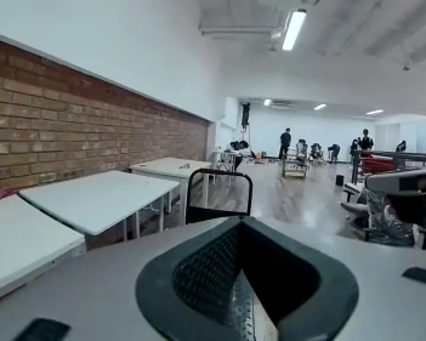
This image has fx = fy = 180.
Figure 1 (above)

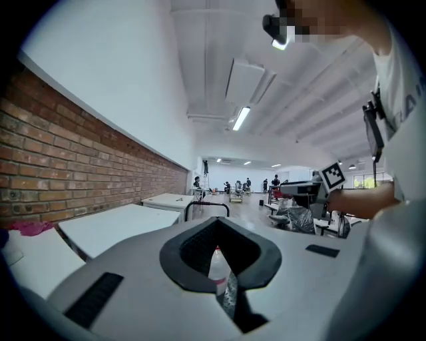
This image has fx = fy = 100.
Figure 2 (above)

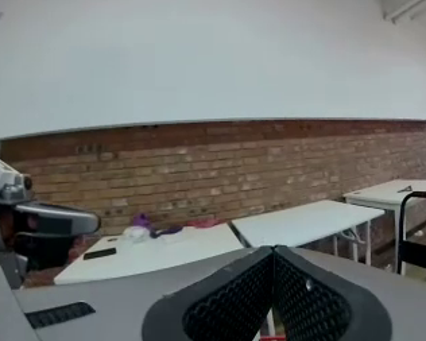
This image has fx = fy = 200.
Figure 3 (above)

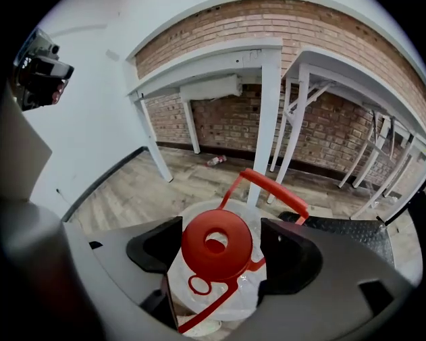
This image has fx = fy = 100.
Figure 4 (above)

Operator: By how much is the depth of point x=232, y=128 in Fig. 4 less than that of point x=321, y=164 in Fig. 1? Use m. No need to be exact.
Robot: 4.1
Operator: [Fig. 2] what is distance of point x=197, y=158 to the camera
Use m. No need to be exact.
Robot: 4.1
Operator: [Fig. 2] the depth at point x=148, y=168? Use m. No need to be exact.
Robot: 1.3
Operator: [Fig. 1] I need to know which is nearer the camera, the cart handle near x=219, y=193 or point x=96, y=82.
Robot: point x=96, y=82
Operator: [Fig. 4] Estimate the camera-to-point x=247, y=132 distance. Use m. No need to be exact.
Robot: 0.9
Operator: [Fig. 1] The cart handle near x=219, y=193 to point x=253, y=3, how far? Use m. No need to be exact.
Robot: 3.4
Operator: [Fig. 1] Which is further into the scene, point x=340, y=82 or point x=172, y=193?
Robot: point x=340, y=82
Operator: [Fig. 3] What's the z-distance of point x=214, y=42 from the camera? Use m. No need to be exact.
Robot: 1.3
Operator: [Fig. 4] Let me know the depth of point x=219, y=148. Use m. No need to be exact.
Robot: 1.1
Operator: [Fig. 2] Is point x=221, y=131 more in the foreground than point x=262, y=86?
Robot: no
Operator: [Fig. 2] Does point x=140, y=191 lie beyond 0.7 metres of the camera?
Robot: yes
